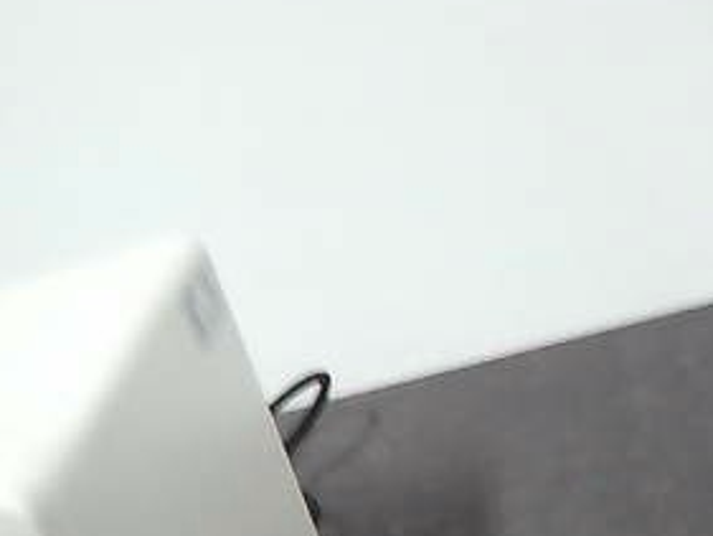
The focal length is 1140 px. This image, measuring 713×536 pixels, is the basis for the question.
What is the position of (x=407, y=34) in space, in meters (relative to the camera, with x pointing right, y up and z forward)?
(0.029, 0.136, 0.694)

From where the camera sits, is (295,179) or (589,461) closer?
(589,461)

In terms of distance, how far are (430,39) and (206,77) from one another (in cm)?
13.6

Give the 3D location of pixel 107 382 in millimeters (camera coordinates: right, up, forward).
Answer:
(-71, -33, 323)

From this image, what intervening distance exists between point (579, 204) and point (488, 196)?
56 millimetres

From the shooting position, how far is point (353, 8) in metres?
0.69

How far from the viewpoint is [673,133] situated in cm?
70.5

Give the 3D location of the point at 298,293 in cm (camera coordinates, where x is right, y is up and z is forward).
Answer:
(-3.8, -1.7, 75.4)

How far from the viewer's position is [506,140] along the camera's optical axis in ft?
2.34

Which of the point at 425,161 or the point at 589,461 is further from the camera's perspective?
the point at 425,161

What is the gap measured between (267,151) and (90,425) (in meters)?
0.43

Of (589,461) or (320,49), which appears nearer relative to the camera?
(589,461)

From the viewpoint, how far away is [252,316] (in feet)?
2.50

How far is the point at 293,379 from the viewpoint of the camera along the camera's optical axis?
0.77 meters

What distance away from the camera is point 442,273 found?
74.3 centimetres

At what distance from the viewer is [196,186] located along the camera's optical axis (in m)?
0.73

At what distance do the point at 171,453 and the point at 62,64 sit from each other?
424 millimetres

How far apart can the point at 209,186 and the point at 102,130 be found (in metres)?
0.07

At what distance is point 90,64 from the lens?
711 millimetres

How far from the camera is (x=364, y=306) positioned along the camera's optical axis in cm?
75.4

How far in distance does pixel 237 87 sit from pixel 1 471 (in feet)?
1.53
